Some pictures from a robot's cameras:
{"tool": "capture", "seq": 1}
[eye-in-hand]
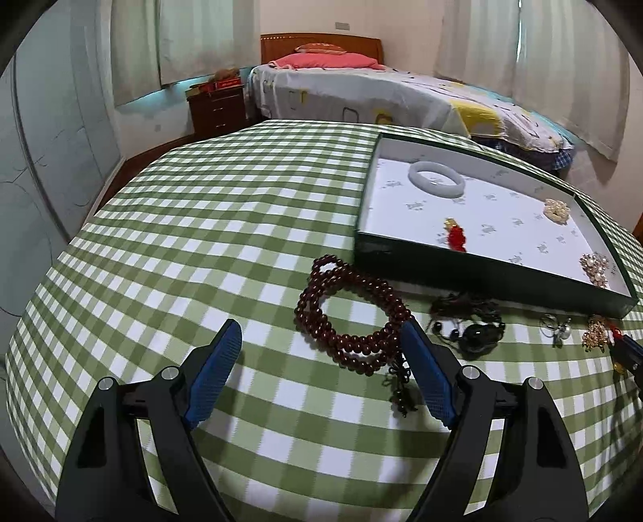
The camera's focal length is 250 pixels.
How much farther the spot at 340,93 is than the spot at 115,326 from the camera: 62 cm.
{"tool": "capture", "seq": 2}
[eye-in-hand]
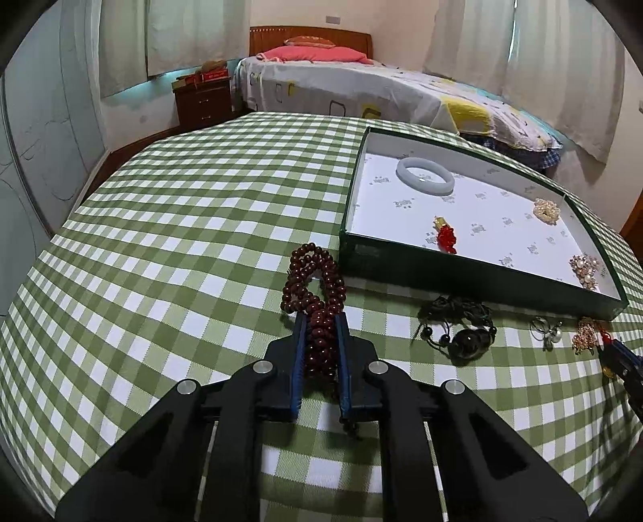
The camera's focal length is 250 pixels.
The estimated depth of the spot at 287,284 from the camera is 14 cm.
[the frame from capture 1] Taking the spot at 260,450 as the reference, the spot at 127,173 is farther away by 144 cm.
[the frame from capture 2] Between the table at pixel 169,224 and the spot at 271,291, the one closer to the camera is the spot at 271,291.
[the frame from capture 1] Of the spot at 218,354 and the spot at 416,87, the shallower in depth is the spot at 218,354.
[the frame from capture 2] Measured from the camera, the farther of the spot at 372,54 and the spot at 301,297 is the spot at 372,54.
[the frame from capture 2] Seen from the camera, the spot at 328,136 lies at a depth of 32 cm.
